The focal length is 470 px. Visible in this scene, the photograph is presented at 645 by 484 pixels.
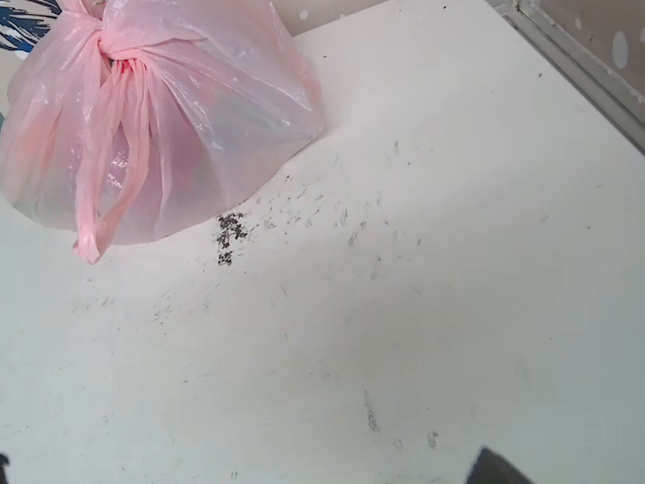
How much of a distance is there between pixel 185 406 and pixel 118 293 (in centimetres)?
10.8

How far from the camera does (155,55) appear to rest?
30.7 cm

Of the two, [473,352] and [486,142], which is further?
[486,142]

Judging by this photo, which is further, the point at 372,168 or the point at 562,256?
the point at 372,168

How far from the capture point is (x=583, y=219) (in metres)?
0.326

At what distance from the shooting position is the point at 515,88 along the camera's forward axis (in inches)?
15.59

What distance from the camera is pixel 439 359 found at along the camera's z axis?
0.948 feet

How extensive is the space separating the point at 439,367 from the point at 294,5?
0.375 m

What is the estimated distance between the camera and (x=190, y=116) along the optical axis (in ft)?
1.055

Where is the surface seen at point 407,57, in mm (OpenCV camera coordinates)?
(75, -159, 439)

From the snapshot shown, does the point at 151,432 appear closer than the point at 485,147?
Yes

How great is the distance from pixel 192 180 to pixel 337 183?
0.113 m

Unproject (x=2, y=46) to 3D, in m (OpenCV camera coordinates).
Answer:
(-0.331, -0.190, 0.423)

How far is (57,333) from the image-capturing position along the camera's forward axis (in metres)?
0.333

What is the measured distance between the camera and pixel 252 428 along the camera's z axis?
0.917 feet

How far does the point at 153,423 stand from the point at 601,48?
0.474 metres

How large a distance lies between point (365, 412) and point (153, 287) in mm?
176

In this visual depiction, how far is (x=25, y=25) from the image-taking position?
0.418m

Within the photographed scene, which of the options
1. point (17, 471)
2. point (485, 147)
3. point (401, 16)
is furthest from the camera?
point (401, 16)

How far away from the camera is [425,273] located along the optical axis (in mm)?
319

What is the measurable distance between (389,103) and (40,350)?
339 mm

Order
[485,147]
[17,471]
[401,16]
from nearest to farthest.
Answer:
[17,471], [485,147], [401,16]

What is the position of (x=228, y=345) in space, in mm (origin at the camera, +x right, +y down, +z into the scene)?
(-65, 65, 310)
